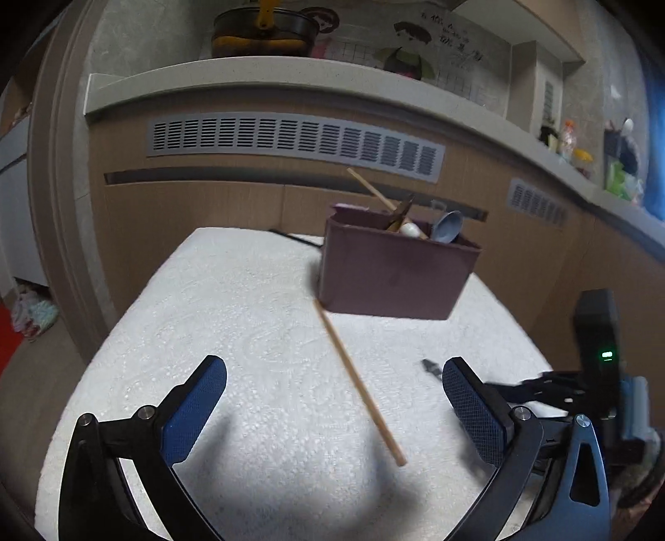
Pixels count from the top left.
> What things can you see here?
I can see gripper fingers, a white-covered table, a thin wooden stick, a box of utensils, a spoon, a pan, wooden cabinets, vents, a counter and some bottles.
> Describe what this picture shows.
A gripper with two dark fingers faces a white-covered table in a kitchen-like room, where a thin wooden stick lies in front of a dark purple-brown box holding utensils, with another robotic device at the right.
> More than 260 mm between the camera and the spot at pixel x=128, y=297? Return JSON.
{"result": true}
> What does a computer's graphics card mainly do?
It mainly produces the images that are shown on the screen.
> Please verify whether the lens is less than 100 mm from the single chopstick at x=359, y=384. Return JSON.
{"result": false}
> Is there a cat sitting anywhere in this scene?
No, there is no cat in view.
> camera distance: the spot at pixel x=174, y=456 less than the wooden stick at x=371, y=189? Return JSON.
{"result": true}
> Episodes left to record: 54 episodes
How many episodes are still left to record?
There are 54 episodes left to record.
